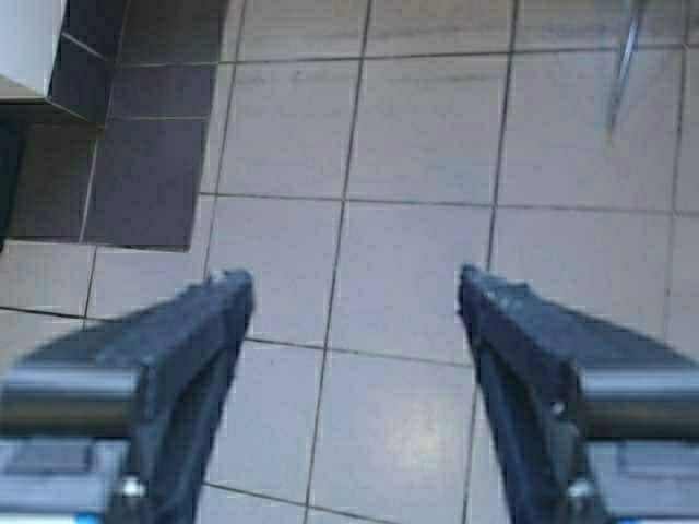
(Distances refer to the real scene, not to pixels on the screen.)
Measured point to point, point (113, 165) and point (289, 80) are 44 centimeters apart.
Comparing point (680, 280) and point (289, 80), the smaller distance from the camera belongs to point (680, 280).
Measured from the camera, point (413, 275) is 131 centimeters away.
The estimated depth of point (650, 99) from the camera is 122 centimeters.
